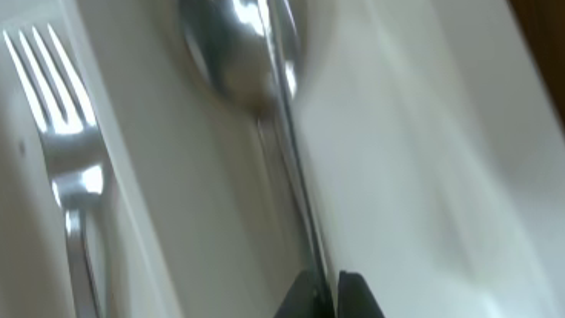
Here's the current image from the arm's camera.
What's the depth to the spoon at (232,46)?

0.187 metres

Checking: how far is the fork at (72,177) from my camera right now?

0.206 metres

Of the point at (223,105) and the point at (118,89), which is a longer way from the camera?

the point at (223,105)

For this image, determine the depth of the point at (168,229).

0.159 metres

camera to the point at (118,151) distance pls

0.156 metres

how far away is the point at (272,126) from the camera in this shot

0.190 metres

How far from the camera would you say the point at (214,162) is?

0.189 metres

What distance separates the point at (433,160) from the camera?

0.175 metres

